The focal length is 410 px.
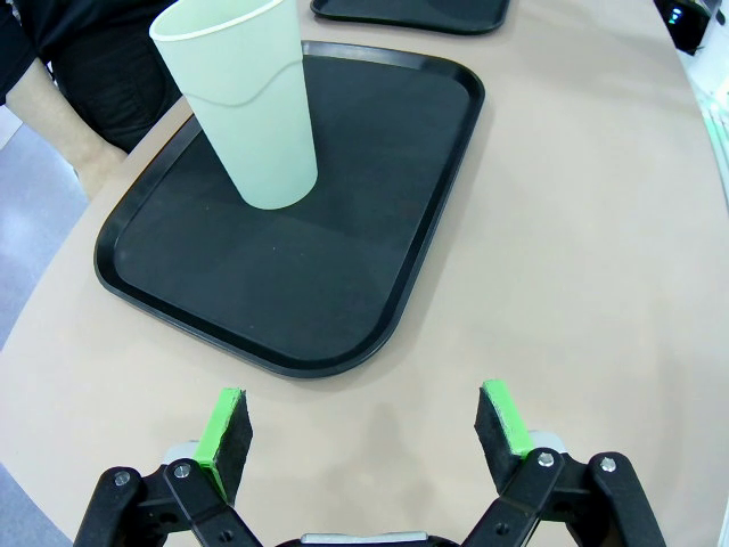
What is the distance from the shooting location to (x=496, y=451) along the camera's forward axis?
4.20 inches

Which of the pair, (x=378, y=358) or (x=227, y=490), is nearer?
(x=227, y=490)

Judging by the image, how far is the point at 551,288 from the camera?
0.864 ft

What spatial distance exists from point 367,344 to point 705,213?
333 millimetres

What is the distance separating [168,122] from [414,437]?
39.6 centimetres

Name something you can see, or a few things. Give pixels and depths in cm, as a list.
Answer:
- tumbler [246, 108]: 22.2 cm

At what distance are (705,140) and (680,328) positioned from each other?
0.872 feet

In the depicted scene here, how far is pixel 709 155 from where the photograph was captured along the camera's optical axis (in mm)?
320

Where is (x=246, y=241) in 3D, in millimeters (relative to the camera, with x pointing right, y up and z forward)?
(-87, 30, 301)

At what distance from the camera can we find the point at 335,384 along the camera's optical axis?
0.246 metres

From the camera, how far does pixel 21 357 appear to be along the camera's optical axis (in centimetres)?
27.2

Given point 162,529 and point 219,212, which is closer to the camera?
point 162,529

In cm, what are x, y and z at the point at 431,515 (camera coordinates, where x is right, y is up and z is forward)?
(3.8, -13.1, 20.3)

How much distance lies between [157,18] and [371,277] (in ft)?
0.728

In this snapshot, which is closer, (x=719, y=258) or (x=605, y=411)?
(x=605, y=411)

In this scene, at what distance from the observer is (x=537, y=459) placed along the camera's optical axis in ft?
0.286

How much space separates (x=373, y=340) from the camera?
0.812ft

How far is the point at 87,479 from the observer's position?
0.221 m
